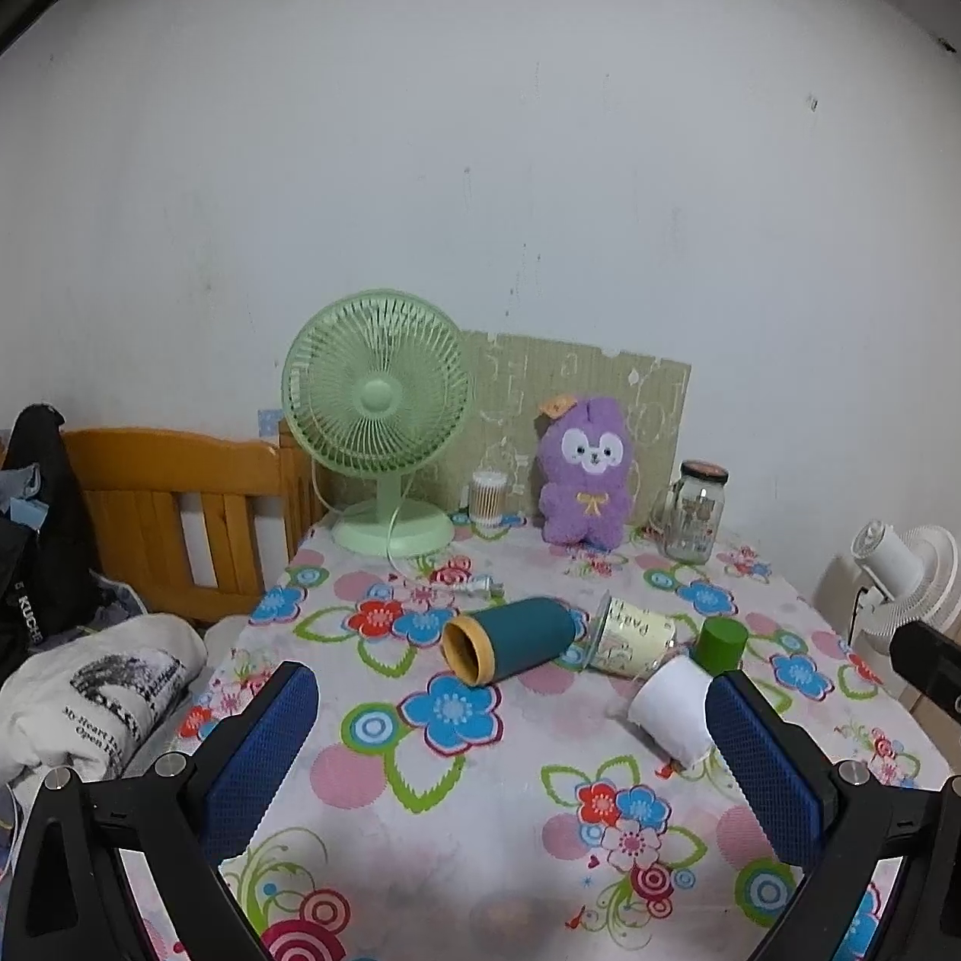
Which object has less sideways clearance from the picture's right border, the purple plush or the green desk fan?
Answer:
the purple plush
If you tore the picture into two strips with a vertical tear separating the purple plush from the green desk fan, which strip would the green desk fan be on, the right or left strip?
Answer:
left
